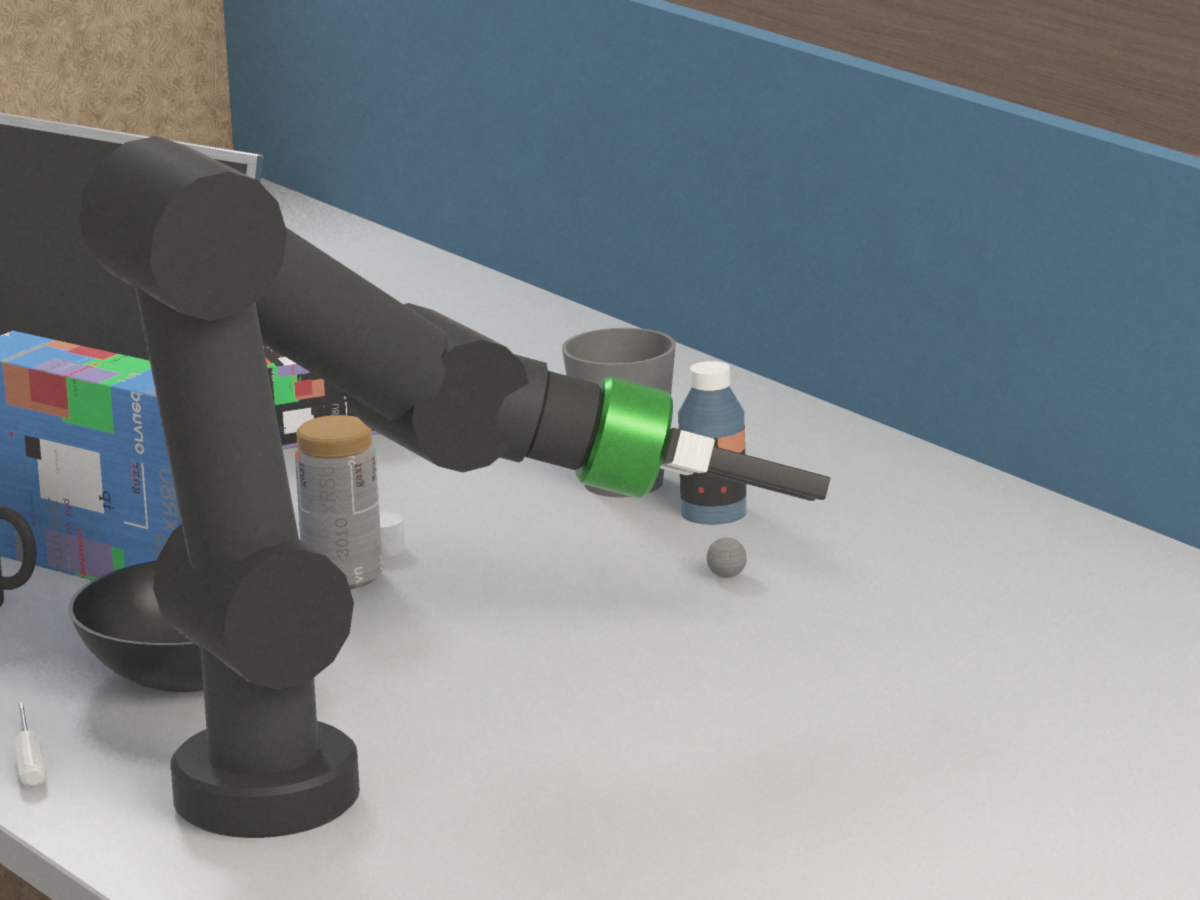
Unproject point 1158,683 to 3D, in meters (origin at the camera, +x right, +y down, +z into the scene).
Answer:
(0.384, 0.161, 2.855)

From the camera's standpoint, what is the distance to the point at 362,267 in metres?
3.808

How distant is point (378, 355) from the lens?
272.9 cm

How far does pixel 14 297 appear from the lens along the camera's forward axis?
3523 mm

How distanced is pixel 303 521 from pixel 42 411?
0.697ft

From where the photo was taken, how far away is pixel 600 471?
9.351ft

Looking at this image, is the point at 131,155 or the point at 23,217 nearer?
the point at 131,155

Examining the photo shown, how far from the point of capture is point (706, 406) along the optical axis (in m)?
3.140

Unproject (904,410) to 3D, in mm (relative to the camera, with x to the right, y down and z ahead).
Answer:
(245, -32, 3337)

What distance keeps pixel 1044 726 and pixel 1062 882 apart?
9.31 inches

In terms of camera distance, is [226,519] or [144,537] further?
[144,537]

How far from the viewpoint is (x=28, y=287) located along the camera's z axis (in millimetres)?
3515

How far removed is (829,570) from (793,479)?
21.1 centimetres

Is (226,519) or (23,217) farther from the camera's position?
(23,217)

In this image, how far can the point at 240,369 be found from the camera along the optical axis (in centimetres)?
258.3

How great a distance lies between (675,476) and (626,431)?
0.430 metres

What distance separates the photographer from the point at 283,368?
333.4cm
